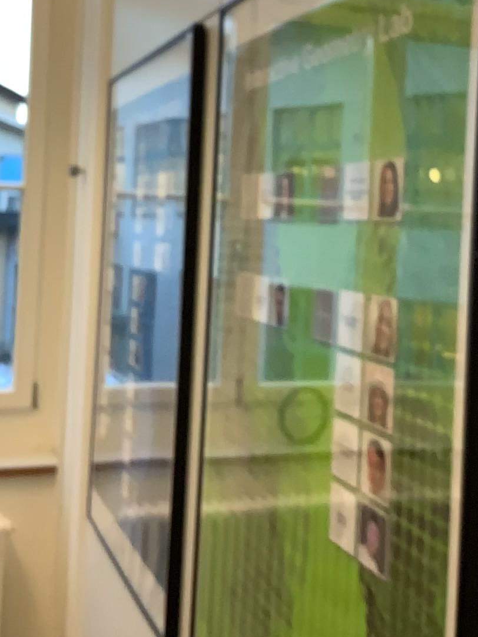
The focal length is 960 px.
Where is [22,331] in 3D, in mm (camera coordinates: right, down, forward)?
(-793, 44, 3571)

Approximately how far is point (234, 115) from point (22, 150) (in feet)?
6.73

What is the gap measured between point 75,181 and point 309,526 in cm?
180

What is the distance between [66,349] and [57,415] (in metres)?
0.48

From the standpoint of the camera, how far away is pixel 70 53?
3.14m

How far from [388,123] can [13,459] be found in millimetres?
2541

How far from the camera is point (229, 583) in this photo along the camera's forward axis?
1.67 metres

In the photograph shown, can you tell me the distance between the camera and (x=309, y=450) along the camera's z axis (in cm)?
135

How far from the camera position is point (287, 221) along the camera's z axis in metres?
1.44

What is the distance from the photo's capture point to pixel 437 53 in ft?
3.38

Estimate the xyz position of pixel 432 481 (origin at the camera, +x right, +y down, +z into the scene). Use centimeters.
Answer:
(21, 18, 106)

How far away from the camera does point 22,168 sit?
11.7 ft

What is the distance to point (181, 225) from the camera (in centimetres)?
197

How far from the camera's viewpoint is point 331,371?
1296 millimetres

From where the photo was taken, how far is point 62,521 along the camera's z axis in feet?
10.5

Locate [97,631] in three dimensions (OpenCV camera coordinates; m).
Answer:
(-0.39, 0.87, 2.81)
